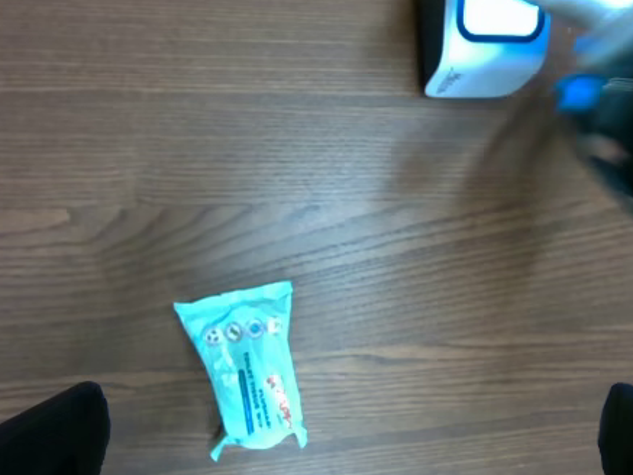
Operator: From this vantage point, how far off is the teal packet at pixel x=251, y=365? Measure in centimeters.
Robot: 34.7 centimetres
Operator: What's the camera's distance to the point at x=336, y=283? Measure in centimeters.
Robot: 38.7 centimetres
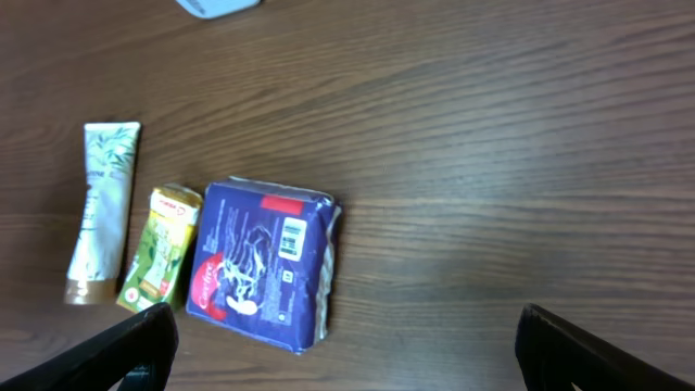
Operator: From this vantage point, how far off is the purple pack at pixel x=266, y=266? Measure in centimeters.
Robot: 29.0 centimetres
Operator: What's the camera's distance to the point at x=297, y=331? Measure in centimeters.
Robot: 28.1 centimetres
